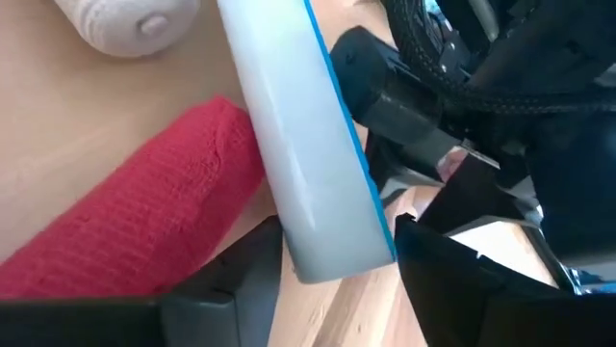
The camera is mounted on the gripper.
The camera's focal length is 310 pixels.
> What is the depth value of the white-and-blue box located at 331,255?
~3.9 inches.
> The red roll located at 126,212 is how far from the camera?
~3.3 inches.
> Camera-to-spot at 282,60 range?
~4.1 inches.
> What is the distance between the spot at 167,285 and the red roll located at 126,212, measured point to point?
~0.9 inches.
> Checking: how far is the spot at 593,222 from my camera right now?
~4.0 inches.
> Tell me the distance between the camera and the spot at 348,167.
~4.0 inches.
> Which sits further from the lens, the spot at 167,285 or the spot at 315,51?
The spot at 315,51.
